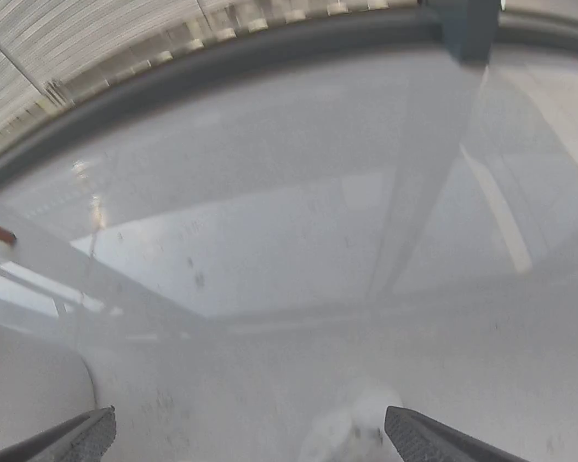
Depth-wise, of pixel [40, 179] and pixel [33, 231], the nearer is pixel [33, 231].
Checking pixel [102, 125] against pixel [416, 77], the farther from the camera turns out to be pixel [102, 125].
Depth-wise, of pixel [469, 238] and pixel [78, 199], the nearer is pixel [469, 238].
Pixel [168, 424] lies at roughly 23.6 cm from the camera.
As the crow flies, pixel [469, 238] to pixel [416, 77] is 29.9 cm.
